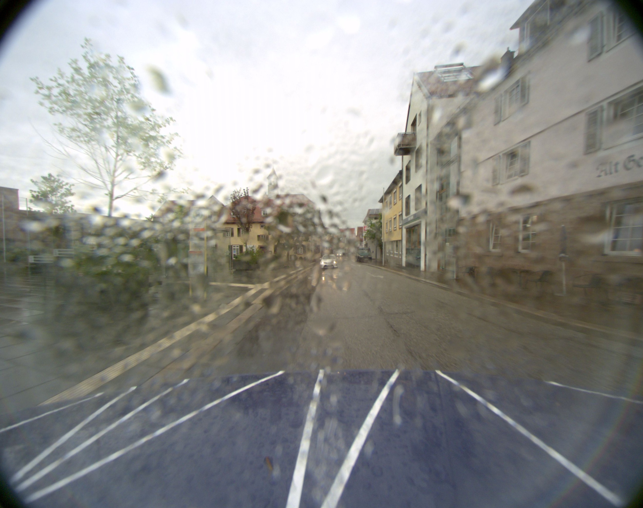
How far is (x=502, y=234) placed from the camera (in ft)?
32.0

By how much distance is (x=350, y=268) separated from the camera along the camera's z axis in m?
22.8

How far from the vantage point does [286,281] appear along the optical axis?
40.5ft

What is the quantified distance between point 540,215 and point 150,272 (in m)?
12.6

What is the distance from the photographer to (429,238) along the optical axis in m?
15.6

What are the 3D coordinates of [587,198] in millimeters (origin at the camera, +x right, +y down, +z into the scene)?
(7470, -1634, 6372)

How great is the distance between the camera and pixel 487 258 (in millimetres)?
10229

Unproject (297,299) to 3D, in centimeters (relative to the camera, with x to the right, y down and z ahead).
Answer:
(-92, 158, 827)

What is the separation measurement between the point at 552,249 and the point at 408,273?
344 inches

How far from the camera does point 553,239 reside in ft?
24.3

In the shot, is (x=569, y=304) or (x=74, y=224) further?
(x=74, y=224)

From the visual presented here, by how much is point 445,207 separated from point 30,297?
20.5m

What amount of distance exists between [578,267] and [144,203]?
1355cm

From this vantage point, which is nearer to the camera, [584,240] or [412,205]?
[584,240]

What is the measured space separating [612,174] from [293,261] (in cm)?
3291

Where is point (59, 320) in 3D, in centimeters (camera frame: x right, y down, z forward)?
(-631, 153, 541)

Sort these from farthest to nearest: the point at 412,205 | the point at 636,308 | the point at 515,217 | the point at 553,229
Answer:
the point at 412,205
the point at 515,217
the point at 553,229
the point at 636,308

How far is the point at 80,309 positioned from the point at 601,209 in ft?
47.6

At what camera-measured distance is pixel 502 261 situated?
30.8 ft

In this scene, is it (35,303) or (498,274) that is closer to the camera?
(35,303)

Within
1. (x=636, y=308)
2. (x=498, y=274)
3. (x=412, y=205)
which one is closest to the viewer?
(x=636, y=308)

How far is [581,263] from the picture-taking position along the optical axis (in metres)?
6.58

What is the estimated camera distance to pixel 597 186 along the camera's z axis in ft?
20.5
